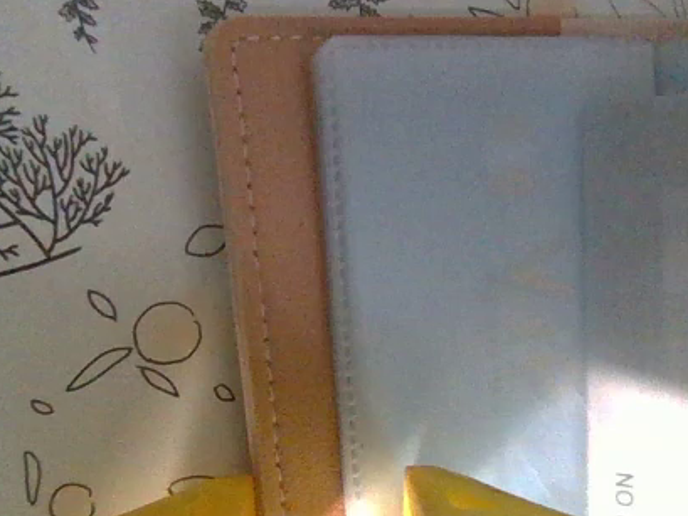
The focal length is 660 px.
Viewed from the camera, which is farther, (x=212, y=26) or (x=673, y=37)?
(x=673, y=37)

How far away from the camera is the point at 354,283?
3.54 inches

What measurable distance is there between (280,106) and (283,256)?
0.065ft

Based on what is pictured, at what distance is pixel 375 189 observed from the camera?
0.09 meters

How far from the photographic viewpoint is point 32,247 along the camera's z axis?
0.268ft

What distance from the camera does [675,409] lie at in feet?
0.34

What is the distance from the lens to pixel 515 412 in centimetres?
10.0

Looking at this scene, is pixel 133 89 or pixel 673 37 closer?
pixel 133 89

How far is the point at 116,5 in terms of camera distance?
0.277 feet

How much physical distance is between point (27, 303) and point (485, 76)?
0.228ft

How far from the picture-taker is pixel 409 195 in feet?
0.30

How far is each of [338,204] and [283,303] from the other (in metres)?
0.01

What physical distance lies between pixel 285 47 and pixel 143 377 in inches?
1.91

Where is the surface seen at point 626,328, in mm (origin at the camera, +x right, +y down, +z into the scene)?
(44, 11, 104)

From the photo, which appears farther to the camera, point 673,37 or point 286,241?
point 673,37

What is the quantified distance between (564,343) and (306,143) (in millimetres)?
50

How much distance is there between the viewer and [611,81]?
0.10 metres

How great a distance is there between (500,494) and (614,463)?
3.4cm

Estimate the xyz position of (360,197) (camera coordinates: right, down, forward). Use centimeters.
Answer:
(0.2, -0.8, 8.9)

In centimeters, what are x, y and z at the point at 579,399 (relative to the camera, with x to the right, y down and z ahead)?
(3.7, 2.2, 10.4)

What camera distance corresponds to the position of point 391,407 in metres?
0.09
